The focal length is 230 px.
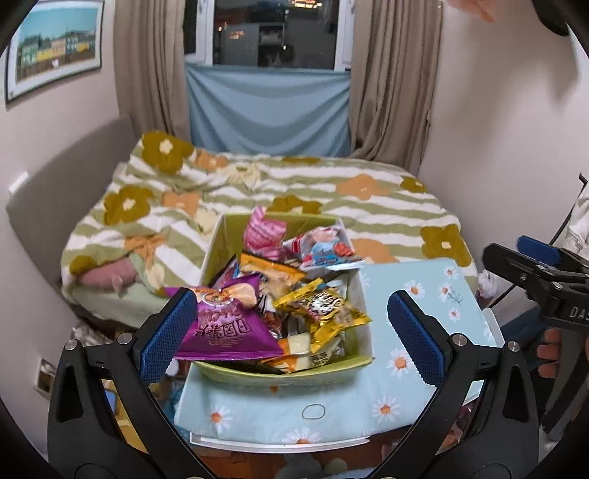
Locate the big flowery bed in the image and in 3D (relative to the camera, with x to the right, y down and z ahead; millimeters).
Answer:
(258, 195), at (-171, -147, 1067)

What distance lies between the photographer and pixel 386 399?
0.944 ft

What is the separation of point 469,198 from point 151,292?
1580 mm

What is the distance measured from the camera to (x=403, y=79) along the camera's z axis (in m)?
1.142

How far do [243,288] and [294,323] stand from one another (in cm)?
11.3

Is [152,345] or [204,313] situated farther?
[204,313]

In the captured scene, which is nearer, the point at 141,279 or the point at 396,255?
the point at 141,279

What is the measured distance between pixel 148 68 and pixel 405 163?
6.339ft

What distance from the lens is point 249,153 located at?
1.644 m

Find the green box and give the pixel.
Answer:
[280,372]

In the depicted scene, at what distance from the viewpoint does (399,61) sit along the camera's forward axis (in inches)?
40.31

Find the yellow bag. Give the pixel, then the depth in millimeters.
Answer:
[324, 310], 260 millimeters

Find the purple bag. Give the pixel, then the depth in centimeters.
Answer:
(225, 328), 22.1 centimeters

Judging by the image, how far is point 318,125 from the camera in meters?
1.539

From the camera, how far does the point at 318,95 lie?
139.7cm

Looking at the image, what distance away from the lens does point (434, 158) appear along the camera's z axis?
51.34 inches

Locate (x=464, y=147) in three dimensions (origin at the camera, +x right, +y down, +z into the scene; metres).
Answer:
(1.005, -0.468, 0.996)

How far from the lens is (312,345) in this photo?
0.773 ft

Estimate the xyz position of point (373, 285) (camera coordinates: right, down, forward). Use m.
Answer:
(0.185, 0.136, 0.493)

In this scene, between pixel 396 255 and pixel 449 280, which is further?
pixel 396 255

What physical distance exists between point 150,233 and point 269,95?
118.8cm
